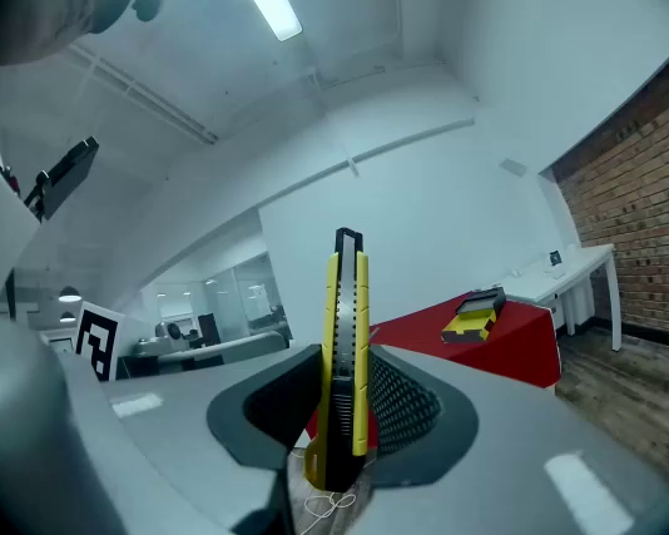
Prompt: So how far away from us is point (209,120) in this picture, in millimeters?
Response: I'd estimate 1876 mm.

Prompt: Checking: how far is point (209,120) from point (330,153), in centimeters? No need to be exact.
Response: That's roughly 180 cm.

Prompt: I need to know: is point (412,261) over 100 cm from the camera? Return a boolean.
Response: True

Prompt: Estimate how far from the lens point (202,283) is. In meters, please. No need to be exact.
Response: Depth: 3.33 m.

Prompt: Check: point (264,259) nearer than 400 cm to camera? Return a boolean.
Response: True

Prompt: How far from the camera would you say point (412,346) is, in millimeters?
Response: 885 mm, roughly.

